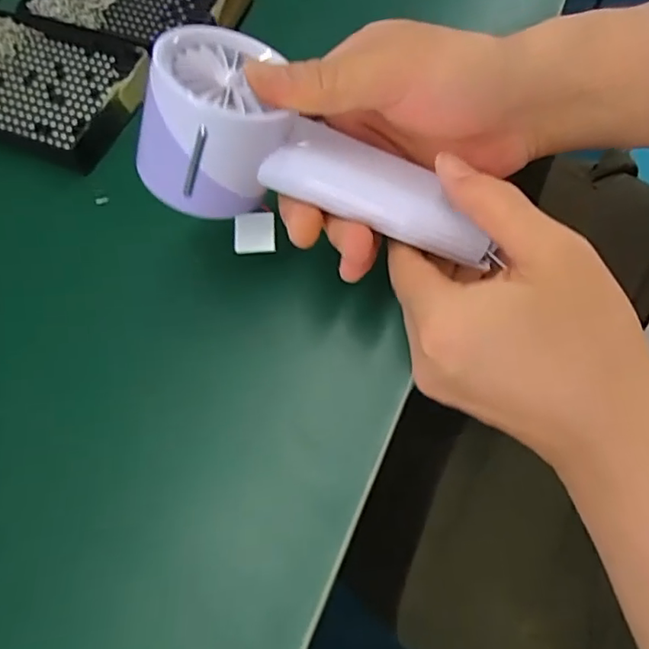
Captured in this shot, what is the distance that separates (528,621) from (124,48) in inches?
17.68

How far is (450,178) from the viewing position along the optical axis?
9.47 inches

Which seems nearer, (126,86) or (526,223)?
(526,223)

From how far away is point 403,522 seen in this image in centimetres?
41.0

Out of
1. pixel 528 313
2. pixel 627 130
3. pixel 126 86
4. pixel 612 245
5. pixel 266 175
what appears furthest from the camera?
pixel 612 245

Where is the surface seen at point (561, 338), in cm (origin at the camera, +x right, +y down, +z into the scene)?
(9.1, 0.4, 21.7)

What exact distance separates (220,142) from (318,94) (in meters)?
0.044

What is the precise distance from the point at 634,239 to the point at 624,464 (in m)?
0.302

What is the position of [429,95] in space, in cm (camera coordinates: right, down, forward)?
(4.4, -9.7, 23.1)

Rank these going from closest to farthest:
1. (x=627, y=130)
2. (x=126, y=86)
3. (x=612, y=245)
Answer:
1. (x=627, y=130)
2. (x=126, y=86)
3. (x=612, y=245)

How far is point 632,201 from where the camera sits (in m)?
0.478

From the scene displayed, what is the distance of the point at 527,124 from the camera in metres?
0.253

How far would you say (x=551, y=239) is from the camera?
22.0 cm

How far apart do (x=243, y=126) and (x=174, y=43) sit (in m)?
0.051

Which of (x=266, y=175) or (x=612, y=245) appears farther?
(x=612, y=245)

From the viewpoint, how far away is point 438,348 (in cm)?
22.3

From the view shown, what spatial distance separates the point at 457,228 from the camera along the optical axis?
0.856 ft

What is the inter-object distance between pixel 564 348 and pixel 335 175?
0.122 m

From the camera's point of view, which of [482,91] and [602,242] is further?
[602,242]

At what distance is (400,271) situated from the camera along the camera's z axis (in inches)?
10.18

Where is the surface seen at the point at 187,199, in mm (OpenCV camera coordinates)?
(-60, -56, 256)

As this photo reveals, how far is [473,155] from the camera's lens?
26.2 cm

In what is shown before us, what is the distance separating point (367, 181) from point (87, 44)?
0.818ft
